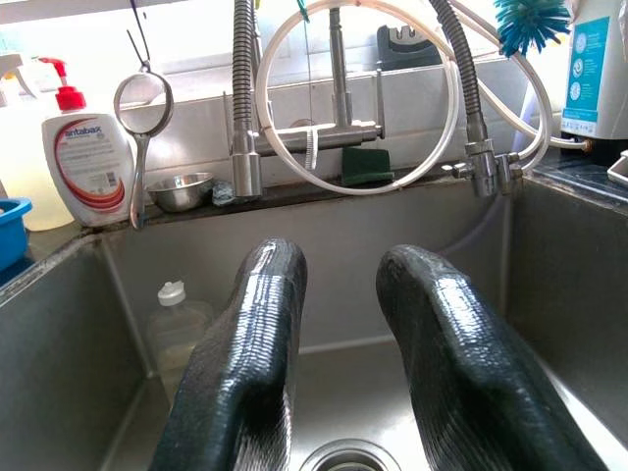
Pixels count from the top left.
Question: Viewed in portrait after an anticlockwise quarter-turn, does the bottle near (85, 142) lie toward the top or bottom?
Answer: bottom

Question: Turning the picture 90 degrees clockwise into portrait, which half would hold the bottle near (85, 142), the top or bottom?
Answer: top

